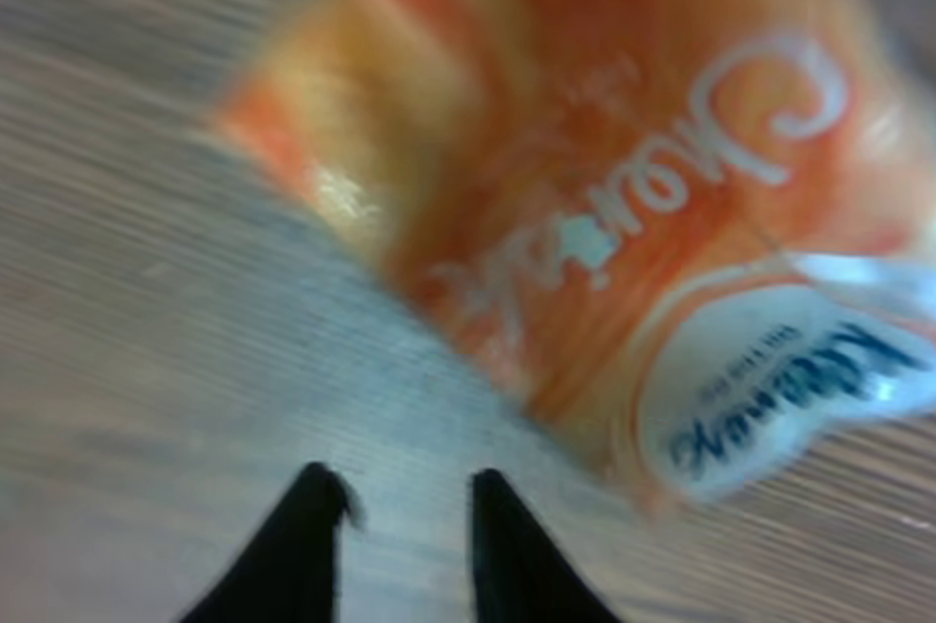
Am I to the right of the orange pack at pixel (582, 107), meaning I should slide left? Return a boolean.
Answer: False
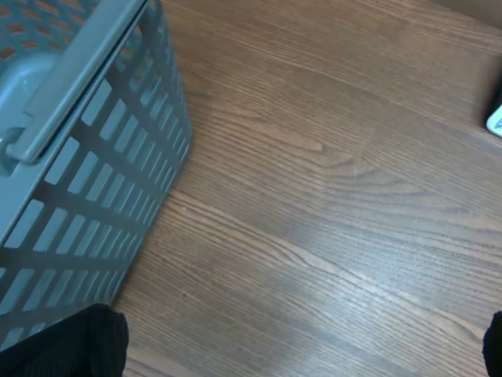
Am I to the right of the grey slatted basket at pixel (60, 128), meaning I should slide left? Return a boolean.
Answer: True
